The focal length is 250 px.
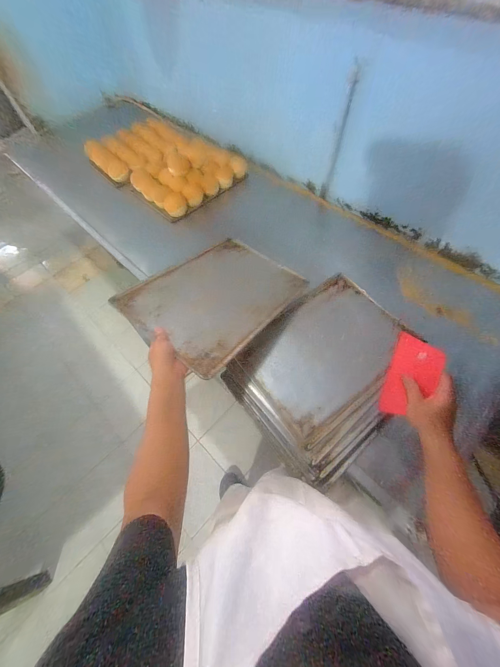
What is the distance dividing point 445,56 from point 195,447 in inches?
68.14

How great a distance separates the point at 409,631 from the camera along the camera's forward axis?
6.73 inches

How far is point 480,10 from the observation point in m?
0.532

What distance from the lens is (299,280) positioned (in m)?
0.744

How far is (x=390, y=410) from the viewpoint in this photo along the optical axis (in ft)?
1.601

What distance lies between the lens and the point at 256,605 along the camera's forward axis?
0.189 m

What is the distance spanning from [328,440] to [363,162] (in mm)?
981

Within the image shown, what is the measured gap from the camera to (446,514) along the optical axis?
37.4 cm

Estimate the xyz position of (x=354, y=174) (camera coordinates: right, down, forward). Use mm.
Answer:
(405, -618, 956)

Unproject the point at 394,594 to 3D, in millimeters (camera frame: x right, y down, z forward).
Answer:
(108, 196, 184)

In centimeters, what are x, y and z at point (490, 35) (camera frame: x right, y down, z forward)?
(55.8, -69.0, 56.9)

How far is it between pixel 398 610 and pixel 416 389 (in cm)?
35.2

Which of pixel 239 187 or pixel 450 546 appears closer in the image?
pixel 450 546

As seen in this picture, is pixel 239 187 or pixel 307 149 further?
pixel 239 187

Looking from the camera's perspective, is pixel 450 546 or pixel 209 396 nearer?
pixel 450 546

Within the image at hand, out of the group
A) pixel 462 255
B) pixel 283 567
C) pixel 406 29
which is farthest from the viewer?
pixel 462 255

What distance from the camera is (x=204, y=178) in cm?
105.3

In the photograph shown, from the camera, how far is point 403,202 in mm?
915

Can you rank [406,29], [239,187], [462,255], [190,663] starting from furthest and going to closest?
[239,187], [462,255], [406,29], [190,663]

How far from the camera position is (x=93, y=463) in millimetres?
1680

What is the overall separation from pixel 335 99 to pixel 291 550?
3.905 feet

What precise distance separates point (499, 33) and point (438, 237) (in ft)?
1.561

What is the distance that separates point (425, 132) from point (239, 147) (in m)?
0.878
